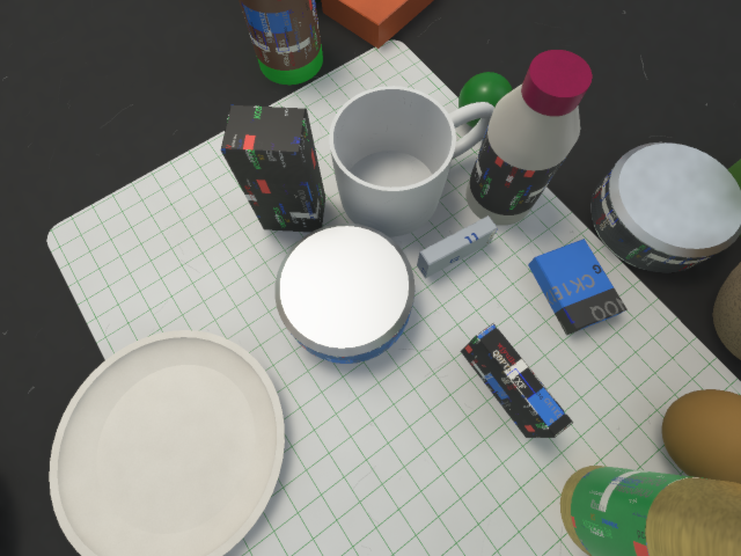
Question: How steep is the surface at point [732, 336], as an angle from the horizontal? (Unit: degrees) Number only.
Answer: 70

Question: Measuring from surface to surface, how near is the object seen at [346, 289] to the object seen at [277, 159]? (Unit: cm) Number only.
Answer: 1.2

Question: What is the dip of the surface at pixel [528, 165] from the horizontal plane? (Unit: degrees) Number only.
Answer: 90

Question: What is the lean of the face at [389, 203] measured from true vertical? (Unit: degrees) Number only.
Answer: 0

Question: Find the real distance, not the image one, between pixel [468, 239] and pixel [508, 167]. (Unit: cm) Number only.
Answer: 5.1

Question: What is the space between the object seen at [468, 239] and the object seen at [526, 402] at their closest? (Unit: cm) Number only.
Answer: 5.2

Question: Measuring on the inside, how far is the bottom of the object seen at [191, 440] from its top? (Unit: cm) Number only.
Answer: 1.1

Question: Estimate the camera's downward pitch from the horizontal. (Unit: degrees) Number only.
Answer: 70

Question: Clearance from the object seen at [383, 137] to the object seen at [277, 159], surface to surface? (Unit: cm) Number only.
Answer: 0.9

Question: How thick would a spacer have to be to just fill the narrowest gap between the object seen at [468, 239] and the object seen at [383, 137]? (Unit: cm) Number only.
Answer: 2.2

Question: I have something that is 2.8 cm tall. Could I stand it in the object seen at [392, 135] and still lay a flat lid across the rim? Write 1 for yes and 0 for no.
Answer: 1

